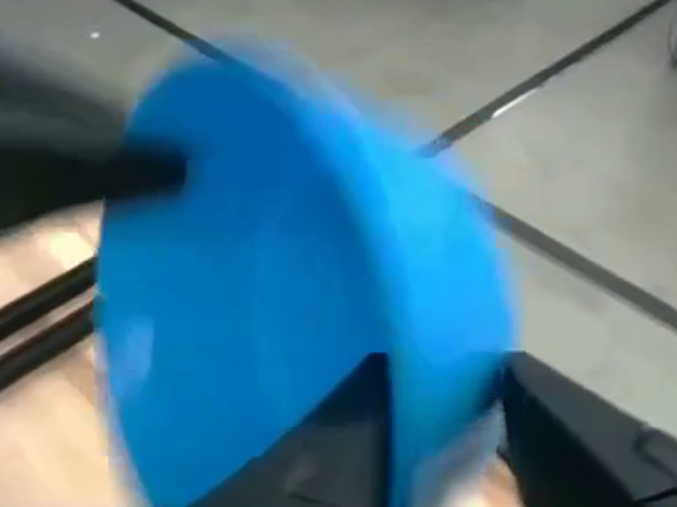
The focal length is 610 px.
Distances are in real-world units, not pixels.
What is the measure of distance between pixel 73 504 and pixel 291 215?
450mm

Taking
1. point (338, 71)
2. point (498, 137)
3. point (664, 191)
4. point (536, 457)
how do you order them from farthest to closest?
point (338, 71)
point (498, 137)
point (664, 191)
point (536, 457)

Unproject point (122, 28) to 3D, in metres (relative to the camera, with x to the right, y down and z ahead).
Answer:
(-1.038, -1.088, 3.119)

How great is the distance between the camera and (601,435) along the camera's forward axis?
6.9 centimetres

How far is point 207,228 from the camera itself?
6.68 inches

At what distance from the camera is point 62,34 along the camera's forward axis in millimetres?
3084

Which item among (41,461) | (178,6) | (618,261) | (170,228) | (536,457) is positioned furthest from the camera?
(178,6)

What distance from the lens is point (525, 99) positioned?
8.713 ft

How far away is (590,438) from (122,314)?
13.7 cm

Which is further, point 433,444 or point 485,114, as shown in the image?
point 485,114

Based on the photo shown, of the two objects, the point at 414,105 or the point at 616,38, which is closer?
the point at 414,105

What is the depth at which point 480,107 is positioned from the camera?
8.565 feet

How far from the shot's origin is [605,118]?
2.54 meters

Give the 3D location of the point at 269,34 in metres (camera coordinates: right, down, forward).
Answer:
(-0.327, -1.073, 3.083)

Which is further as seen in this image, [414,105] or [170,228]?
[414,105]

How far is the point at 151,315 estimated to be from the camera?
6.80 inches

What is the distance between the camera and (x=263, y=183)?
16.0 centimetres

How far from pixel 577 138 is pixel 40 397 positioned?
233.4 cm

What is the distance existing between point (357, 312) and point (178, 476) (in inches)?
2.48

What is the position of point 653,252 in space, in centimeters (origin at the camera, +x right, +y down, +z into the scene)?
(107.4, -0.5, 196.6)

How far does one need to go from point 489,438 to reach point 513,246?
1.97 meters

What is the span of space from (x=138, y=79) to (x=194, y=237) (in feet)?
9.35

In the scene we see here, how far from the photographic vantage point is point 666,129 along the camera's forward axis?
2475 mm
